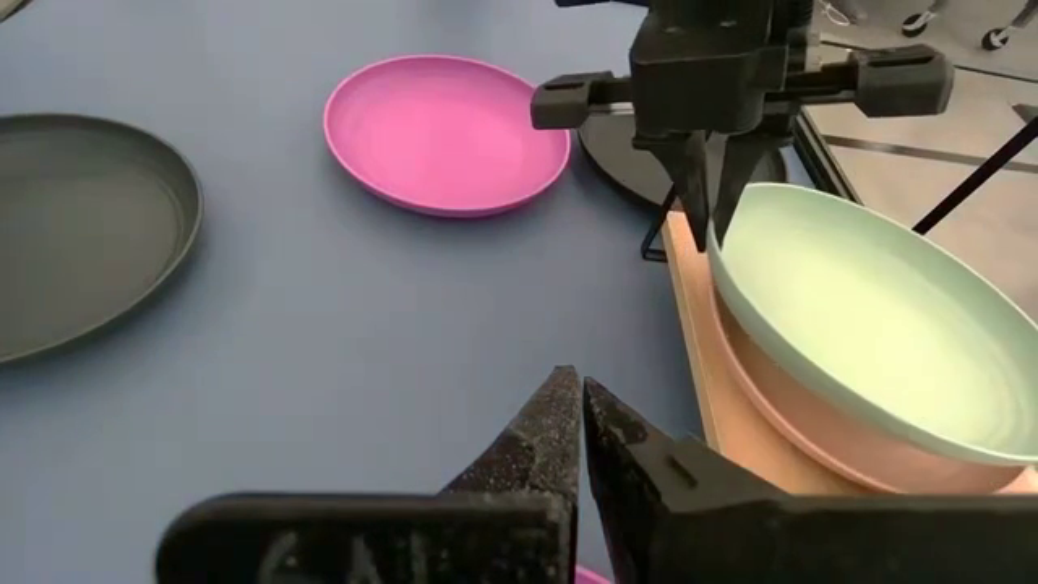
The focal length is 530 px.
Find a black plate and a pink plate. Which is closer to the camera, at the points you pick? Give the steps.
Black plate: at (99, 185), depth ≈ 34.2 cm
Pink plate: at (433, 138), depth ≈ 42.5 cm
Depths: 34.2 < 42.5
Closer: black plate
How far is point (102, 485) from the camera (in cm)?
25.3
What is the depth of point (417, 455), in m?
0.287
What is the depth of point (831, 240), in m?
0.330
